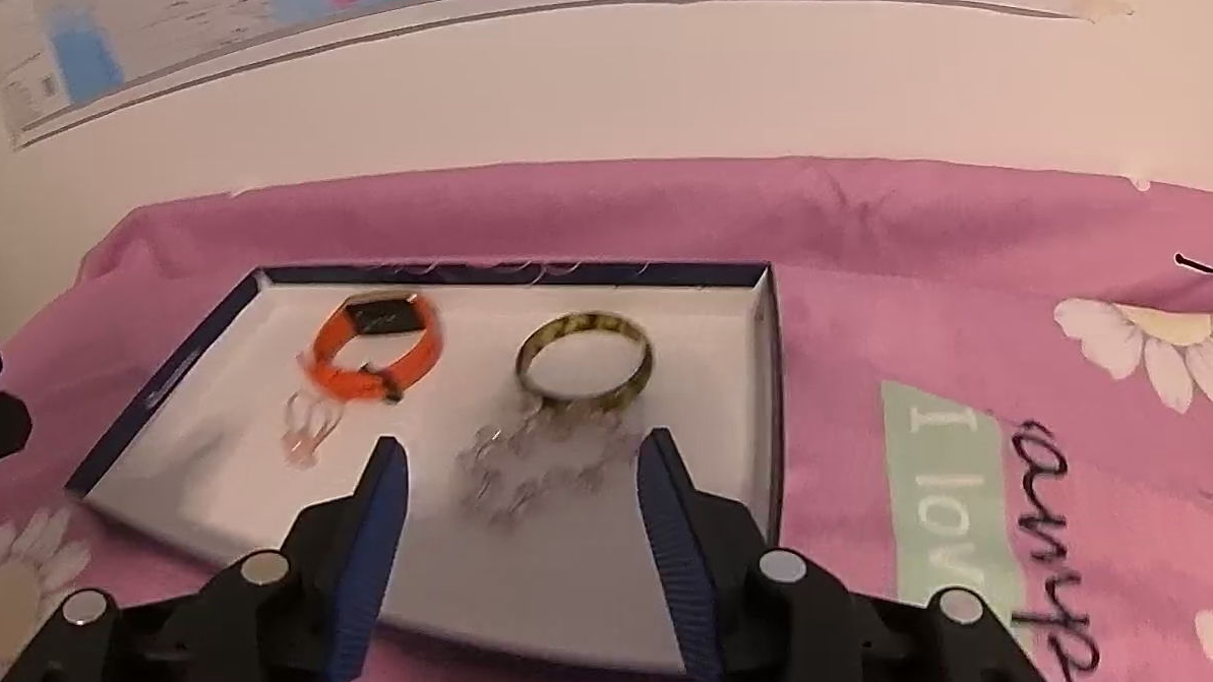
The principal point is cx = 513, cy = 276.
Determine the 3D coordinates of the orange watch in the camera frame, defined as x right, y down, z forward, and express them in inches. (-3.2, 0.4, 12.7)
